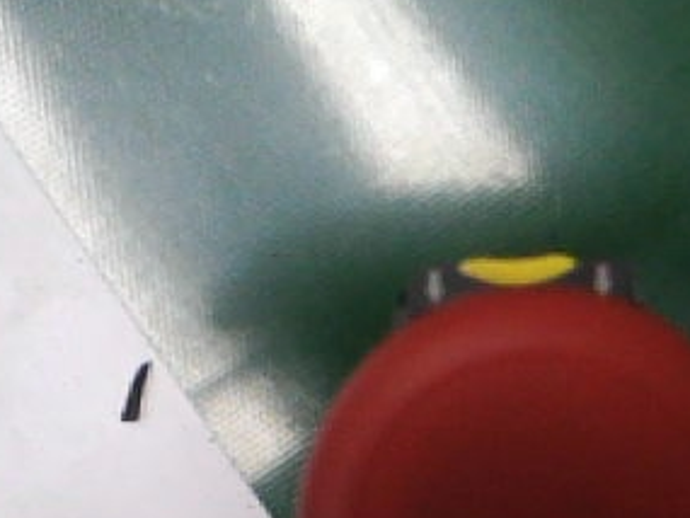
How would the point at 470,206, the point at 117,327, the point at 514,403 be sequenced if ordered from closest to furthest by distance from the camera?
the point at 514,403
the point at 470,206
the point at 117,327

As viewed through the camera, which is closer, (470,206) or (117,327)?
(470,206)

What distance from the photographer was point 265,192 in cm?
16.7

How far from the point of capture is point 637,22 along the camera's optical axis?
0.528ft

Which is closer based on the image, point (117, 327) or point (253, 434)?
point (253, 434)

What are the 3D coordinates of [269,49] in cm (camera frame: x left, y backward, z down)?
(1.0, -16.7, -2.8)

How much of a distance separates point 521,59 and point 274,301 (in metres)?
0.047

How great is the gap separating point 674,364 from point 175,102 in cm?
8.7

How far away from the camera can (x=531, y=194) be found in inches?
6.39

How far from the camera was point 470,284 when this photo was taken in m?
0.125

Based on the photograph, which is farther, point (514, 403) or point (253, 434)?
point (253, 434)

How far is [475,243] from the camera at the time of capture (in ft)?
0.535

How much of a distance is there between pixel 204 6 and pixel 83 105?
2.1 centimetres

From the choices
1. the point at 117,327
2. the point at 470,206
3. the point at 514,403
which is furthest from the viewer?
the point at 117,327

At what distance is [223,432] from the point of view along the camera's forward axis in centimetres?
16.6

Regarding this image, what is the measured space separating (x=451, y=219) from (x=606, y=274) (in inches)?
1.61

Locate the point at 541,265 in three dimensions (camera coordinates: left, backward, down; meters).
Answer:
(-0.021, -0.128, 0.001)

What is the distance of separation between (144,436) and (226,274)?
0.283 ft

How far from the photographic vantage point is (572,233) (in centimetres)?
16.2

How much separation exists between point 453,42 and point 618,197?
0.031 metres

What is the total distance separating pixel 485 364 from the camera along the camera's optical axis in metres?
0.108

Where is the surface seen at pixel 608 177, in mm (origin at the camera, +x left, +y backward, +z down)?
(-36, -161, -11)

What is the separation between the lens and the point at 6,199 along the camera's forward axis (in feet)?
0.808
